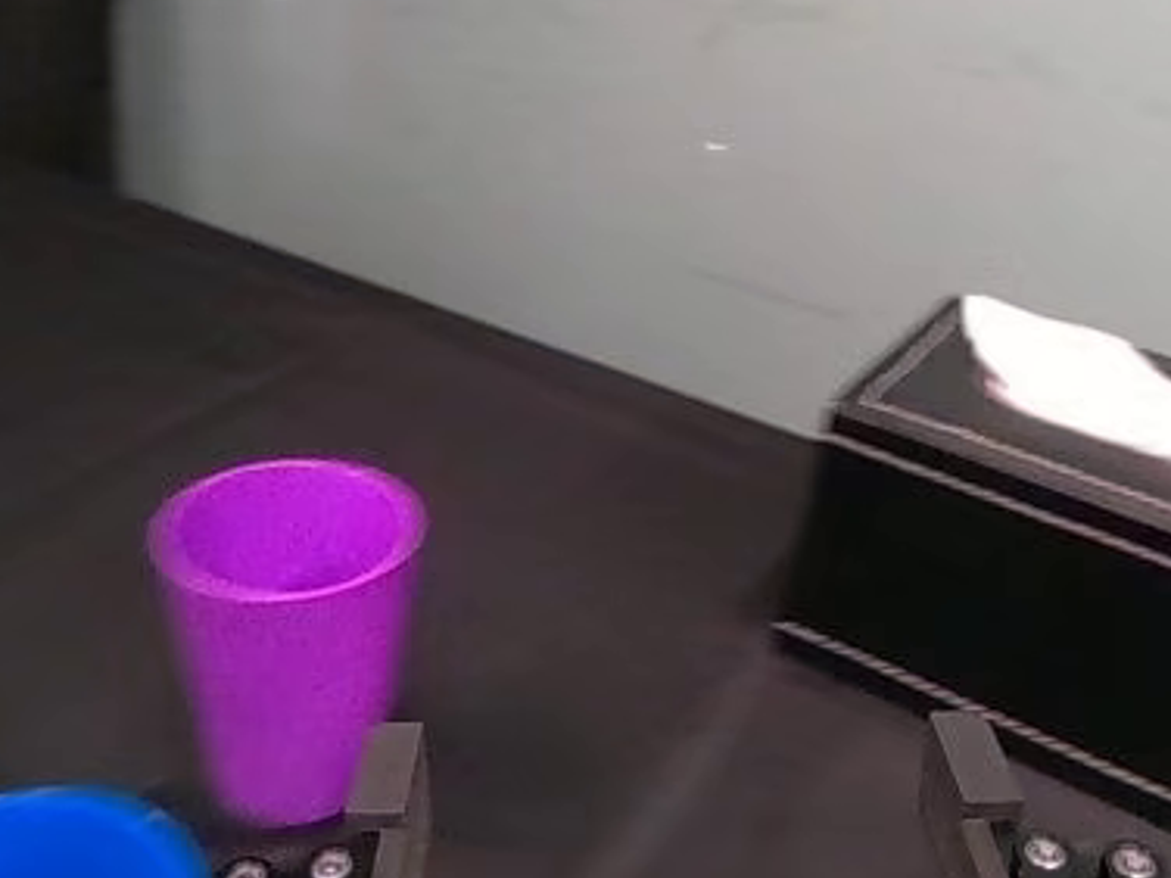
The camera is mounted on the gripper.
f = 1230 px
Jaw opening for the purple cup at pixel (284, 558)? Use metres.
0.056
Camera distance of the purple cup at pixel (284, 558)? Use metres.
0.346
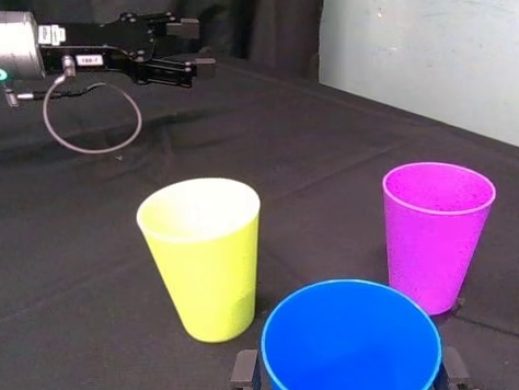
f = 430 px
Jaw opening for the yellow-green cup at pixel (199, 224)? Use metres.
0.051
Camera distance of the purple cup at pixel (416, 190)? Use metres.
0.282
